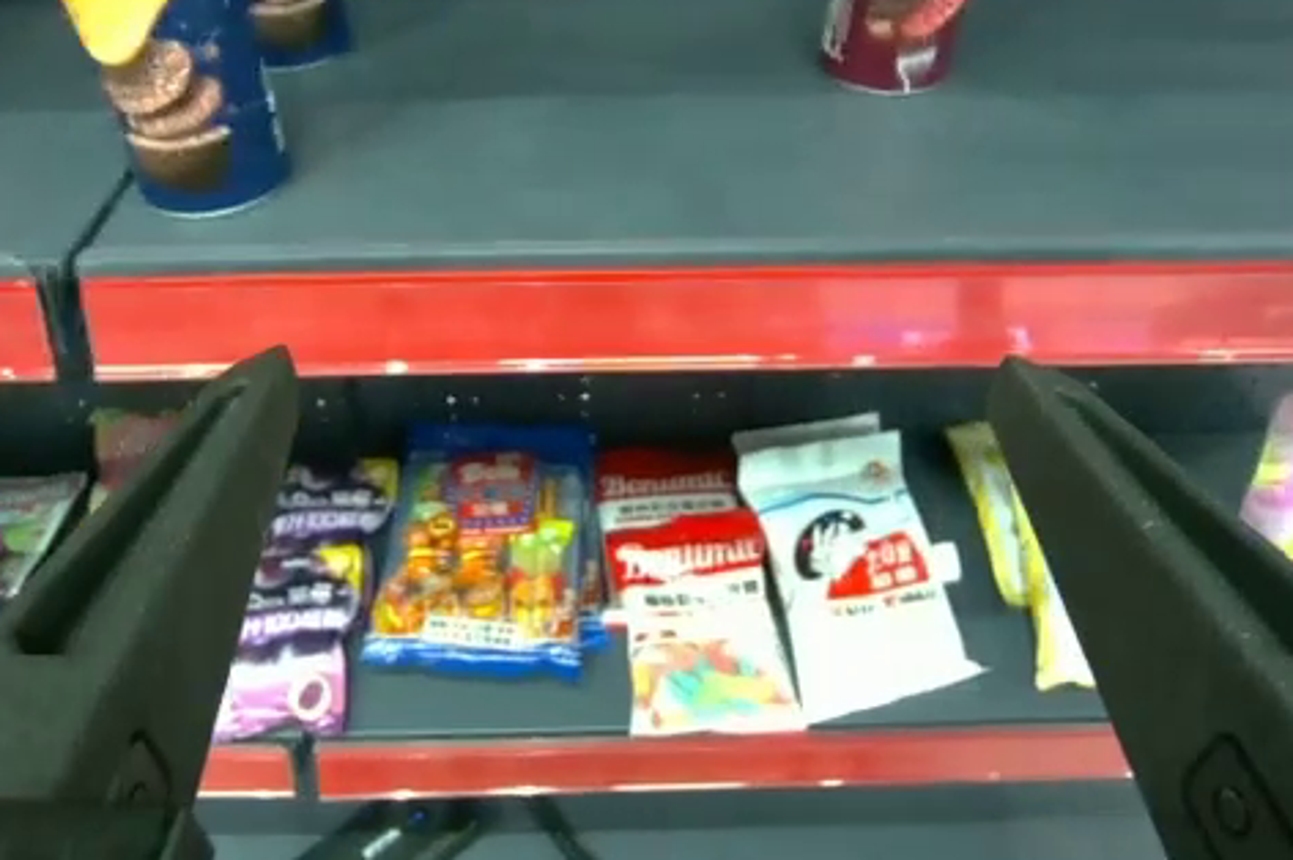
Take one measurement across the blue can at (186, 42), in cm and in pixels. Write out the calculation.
Actual span ~ 5.8 cm
Edge pixels: (102, 75), (248, 19)
Span in pixels = sqrt((248 - 102)**2 + (75 - 19)**2) = 156 px
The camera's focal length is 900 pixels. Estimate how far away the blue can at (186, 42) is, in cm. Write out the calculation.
Distance = focal length * actual span / span in pixels = 900 * 5.8 / 156 = 33.5 cm
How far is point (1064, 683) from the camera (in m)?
0.670
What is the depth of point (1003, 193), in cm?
38.3
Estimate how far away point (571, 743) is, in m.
0.651
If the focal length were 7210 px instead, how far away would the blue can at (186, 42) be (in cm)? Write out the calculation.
Distance = focal length * actual span / span in pixels = 7210 * 5.8 / 156 = 268.1 cm
